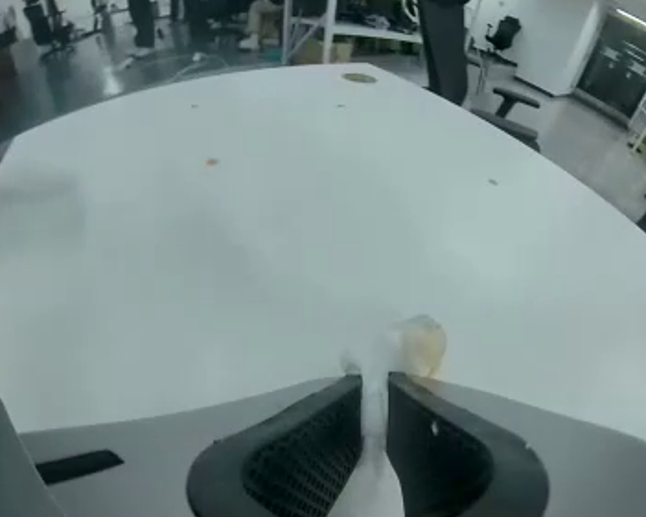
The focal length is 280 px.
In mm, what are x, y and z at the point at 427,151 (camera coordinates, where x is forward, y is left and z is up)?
(254, -104, 108)

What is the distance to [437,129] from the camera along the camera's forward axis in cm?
29.5

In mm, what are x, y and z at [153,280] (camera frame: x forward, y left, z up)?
(149, 95, -13)

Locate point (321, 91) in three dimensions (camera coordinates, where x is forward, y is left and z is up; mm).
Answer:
(345, 9, 228)

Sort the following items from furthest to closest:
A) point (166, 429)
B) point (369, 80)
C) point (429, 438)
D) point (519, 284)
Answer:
point (369, 80) → point (519, 284) → point (166, 429) → point (429, 438)

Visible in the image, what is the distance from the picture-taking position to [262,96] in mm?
321

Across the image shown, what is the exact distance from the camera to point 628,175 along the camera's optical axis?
6.845ft

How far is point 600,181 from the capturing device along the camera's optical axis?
1887mm

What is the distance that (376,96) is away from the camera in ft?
1.142

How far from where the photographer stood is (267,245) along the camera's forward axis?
16.8 centimetres

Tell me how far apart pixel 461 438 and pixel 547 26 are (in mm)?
7179

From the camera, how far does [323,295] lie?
14.8 centimetres

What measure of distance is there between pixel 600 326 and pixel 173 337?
25.9cm

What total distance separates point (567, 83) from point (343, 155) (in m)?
7.485

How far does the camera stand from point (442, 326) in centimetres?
13.6

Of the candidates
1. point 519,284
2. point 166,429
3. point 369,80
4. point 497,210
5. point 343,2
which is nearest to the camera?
point 166,429

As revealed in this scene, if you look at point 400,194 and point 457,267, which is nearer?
point 457,267

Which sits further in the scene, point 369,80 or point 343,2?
point 343,2

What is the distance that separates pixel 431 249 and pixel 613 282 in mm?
169

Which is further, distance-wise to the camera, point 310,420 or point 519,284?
point 519,284

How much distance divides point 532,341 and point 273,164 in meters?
0.224

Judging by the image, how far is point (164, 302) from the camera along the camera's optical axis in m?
0.141

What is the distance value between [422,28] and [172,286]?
1054 mm
